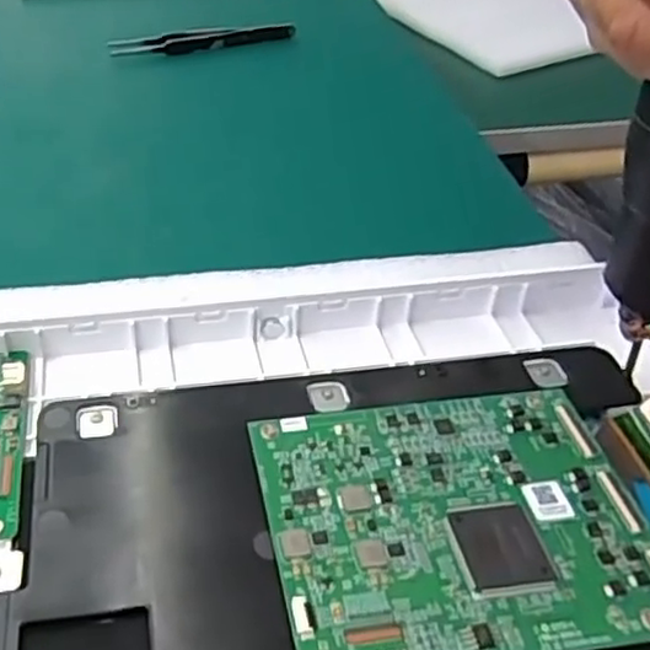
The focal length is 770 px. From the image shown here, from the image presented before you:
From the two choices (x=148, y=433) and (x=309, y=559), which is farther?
(x=148, y=433)

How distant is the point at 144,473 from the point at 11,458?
1.49 inches

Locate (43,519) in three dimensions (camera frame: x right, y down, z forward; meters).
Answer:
(-0.073, 0.050, 0.199)

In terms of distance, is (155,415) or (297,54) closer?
(155,415)

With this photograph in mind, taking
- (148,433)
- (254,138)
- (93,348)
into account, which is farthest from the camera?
(254,138)

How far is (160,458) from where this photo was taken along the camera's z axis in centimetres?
21.5

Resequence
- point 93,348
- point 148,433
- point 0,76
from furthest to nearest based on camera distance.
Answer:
point 0,76
point 93,348
point 148,433

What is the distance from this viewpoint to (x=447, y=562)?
0.663 ft

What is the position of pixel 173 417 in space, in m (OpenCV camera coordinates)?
(-0.045, 0.027, 0.227)

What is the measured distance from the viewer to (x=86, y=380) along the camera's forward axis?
247 mm

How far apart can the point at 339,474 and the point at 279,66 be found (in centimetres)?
32.3

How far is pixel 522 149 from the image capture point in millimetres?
490

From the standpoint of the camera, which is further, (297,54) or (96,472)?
(297,54)

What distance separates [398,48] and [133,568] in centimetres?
42.7

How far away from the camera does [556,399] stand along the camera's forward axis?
242mm

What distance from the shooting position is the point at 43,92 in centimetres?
40.0

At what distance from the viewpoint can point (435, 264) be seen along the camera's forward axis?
306 mm

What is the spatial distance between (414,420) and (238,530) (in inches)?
2.33

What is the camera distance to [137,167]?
439 mm

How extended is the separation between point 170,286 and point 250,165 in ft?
0.67

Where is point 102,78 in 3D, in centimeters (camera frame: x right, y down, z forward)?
(-12.9, -14.3, 41.8)

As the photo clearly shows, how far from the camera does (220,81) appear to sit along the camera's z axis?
17.61 inches
